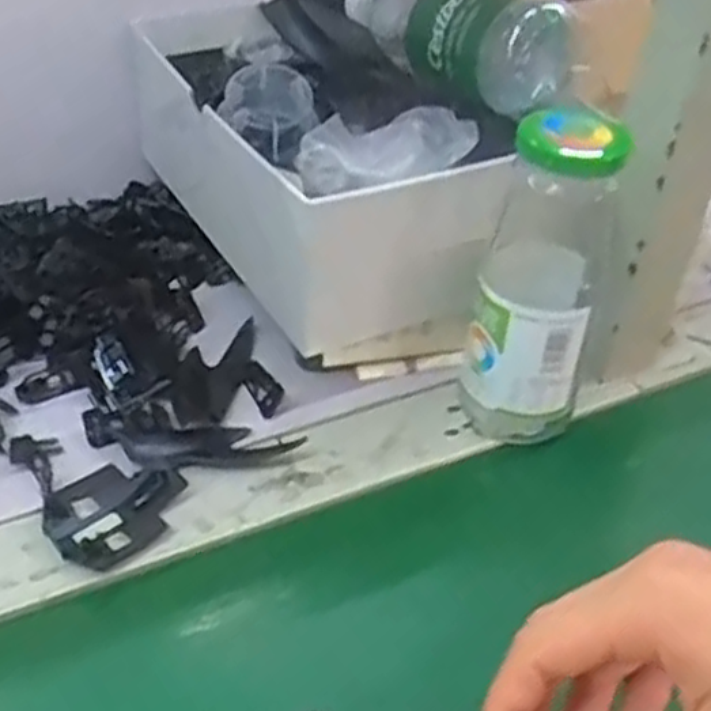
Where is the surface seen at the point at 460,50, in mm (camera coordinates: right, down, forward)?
(55, -161, 507)

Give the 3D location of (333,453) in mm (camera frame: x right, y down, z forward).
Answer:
(-11, 50, 482)

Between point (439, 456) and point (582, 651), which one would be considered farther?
point (439, 456)

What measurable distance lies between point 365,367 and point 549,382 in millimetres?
112

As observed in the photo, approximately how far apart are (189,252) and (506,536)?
262 millimetres

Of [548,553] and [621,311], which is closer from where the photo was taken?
[621,311]

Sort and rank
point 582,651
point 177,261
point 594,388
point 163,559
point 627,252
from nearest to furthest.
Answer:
1. point 582,651
2. point 163,559
3. point 627,252
4. point 594,388
5. point 177,261

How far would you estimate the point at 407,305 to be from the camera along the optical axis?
0.501 meters

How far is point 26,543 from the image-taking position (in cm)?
42.4

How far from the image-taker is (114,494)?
0.447 m

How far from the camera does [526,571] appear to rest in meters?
0.574

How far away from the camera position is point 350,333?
47.2cm

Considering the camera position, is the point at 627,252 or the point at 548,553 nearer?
the point at 627,252

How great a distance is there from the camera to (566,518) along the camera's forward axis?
22.91 inches

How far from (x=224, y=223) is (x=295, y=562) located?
18.4 cm

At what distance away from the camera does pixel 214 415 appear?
1.624ft

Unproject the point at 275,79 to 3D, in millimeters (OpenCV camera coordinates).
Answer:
(-41, -142, 492)

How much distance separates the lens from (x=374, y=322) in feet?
1.586

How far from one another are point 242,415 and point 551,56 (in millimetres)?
242

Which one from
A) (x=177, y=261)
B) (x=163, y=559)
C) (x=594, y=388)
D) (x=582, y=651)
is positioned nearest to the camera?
(x=582, y=651)

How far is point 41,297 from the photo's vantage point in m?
0.514

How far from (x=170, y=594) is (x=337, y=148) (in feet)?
0.724

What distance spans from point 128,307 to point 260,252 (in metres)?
0.095
